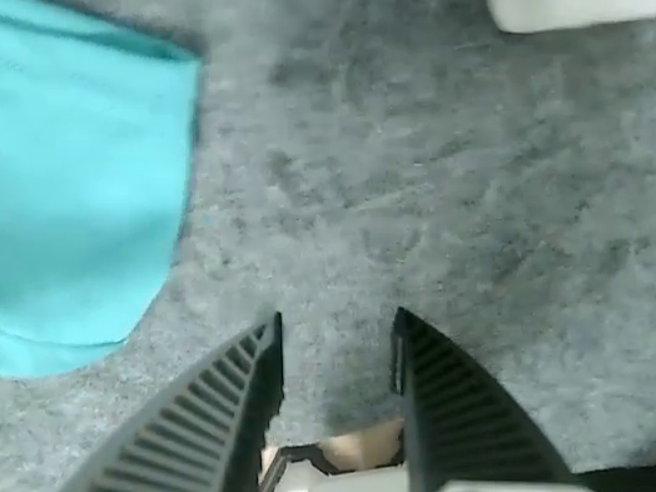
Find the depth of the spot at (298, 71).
About 159mm from the camera.
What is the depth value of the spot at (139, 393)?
Around 219mm.
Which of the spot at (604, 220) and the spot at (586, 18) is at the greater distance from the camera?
Probably the spot at (604, 220).
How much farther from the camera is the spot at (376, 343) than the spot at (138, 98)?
The spot at (376, 343) sits 60mm further back.
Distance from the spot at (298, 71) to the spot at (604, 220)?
Close to 114mm.
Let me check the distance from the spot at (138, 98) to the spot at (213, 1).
It's about 32mm.
